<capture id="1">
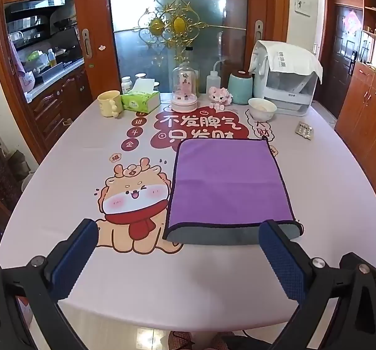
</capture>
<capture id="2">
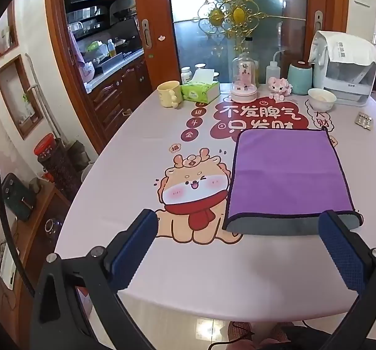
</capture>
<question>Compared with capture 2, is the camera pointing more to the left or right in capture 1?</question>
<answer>right</answer>
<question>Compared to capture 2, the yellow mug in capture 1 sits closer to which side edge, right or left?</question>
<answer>left</answer>
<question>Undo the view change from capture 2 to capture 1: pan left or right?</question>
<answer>left</answer>
